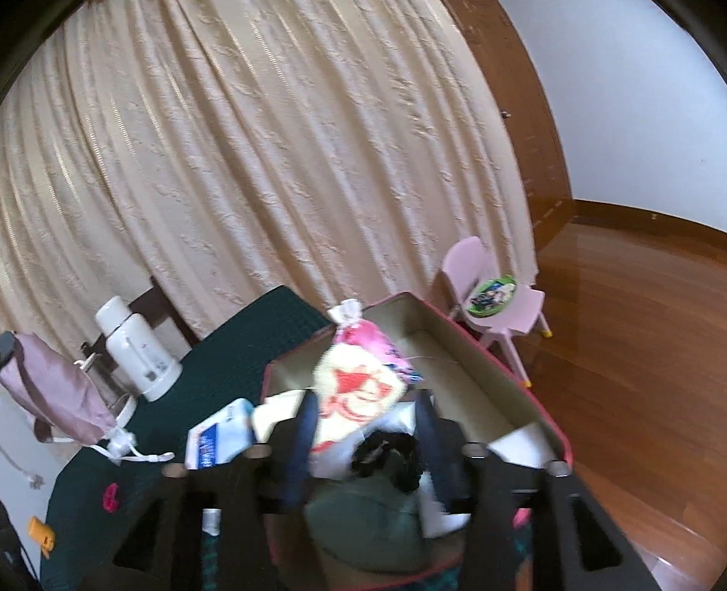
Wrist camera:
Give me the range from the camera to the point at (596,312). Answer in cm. 107.5 cm.
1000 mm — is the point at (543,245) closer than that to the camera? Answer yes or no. no
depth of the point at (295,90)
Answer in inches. Looks like 25.6 in.
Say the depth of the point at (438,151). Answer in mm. I'd estimate 938 mm.
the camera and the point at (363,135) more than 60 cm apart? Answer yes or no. yes
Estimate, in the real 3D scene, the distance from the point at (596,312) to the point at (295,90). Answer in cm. My estimate is 155.4 cm.
